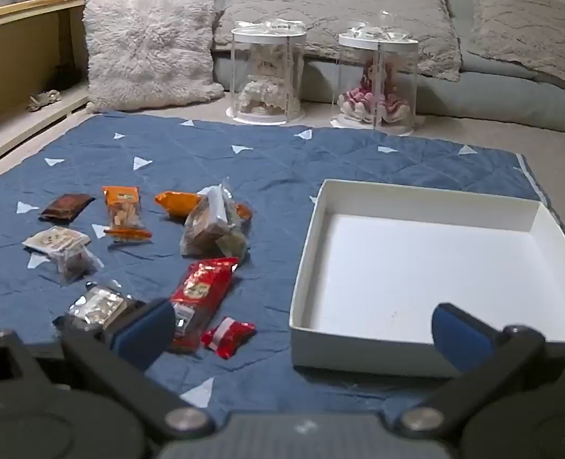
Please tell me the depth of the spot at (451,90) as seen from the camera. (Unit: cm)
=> 98.5cm
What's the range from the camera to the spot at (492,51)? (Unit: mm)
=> 947mm
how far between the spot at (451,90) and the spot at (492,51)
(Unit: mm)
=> 188mm
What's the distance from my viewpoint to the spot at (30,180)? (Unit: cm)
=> 60.4cm
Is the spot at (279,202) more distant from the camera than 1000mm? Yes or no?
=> No
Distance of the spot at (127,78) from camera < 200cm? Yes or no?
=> Yes
